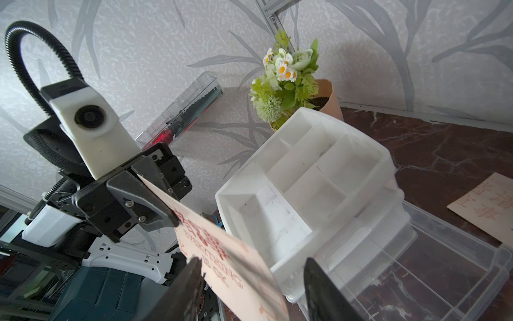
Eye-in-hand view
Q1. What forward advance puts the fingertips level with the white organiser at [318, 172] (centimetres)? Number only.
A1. 17.3

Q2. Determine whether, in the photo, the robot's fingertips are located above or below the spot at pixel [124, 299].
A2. above

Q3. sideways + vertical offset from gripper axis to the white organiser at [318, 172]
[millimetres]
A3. 99 to the right; 46 down

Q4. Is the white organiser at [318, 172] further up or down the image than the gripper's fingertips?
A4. up

